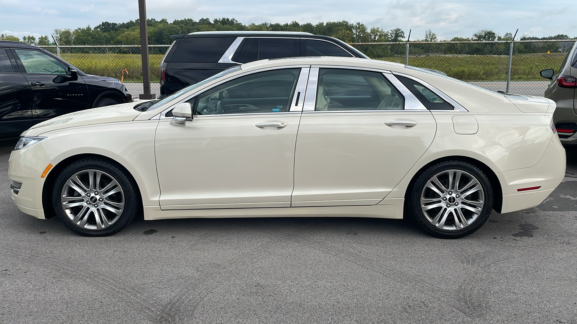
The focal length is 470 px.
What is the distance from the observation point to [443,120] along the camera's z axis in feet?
13.5

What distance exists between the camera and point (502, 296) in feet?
10.5

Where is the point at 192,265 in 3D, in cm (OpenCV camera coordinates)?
(-75, 80, 367)

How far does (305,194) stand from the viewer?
414cm

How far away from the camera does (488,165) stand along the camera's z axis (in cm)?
408

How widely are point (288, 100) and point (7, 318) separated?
8.64 ft

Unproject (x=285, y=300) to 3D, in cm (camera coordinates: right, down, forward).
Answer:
(-2, 92, 312)

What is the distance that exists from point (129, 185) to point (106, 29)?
784 inches

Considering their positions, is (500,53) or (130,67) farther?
(130,67)

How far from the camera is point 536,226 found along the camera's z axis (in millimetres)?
4602

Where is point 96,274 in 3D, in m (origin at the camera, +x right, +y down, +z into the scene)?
(-1.42, 0.83, 3.49)

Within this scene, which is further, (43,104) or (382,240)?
(43,104)

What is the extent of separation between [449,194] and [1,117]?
22.1ft

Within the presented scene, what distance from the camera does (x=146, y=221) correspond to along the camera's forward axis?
4.69 m

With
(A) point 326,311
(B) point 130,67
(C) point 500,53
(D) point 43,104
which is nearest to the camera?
(A) point 326,311

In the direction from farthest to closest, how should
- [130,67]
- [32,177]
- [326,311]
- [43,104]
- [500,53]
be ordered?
[130,67] → [500,53] → [43,104] → [32,177] → [326,311]

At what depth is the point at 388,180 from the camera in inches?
163

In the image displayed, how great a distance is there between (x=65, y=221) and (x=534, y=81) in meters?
22.2

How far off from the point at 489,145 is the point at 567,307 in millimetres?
1482

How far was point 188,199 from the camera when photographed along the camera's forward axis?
4125mm

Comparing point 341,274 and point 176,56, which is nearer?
point 341,274

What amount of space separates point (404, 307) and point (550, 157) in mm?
2148

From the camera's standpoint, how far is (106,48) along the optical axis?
1692cm
